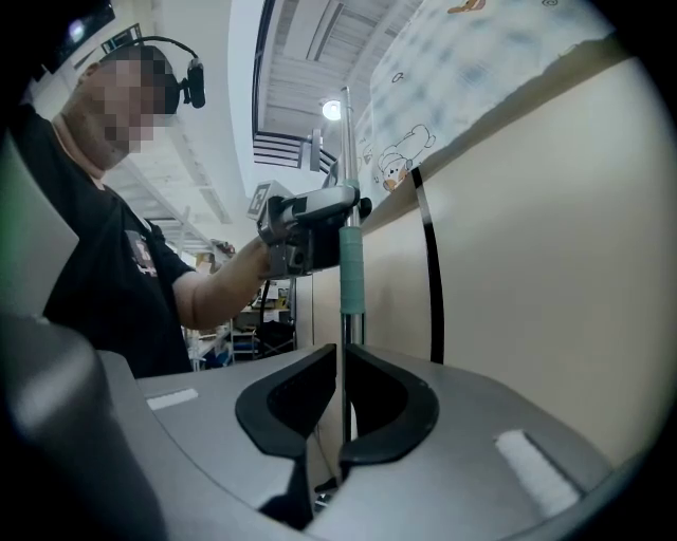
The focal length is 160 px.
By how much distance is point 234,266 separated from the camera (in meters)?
0.275

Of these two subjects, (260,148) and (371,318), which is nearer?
(371,318)

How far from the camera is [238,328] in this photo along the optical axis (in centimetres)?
242.1

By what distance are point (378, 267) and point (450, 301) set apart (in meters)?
0.191

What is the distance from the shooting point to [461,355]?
0.148 meters

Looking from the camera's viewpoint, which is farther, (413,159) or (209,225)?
(209,225)

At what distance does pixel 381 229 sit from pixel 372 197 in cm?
7.8

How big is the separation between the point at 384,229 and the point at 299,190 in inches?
85.29

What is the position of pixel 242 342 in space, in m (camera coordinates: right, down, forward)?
(-1.675, 1.272, 2.336)

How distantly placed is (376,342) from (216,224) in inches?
144.91

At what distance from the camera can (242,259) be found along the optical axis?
0.892 feet

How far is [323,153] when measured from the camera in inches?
97.55

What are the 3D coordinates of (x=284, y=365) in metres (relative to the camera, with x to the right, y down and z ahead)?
(-0.030, 0.051, 0.074)

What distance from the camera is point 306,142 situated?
94.82 inches

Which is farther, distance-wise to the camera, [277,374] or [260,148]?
[260,148]

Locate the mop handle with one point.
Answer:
(350, 263)

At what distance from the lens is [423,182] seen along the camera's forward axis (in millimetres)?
198

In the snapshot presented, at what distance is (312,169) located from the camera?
2283mm
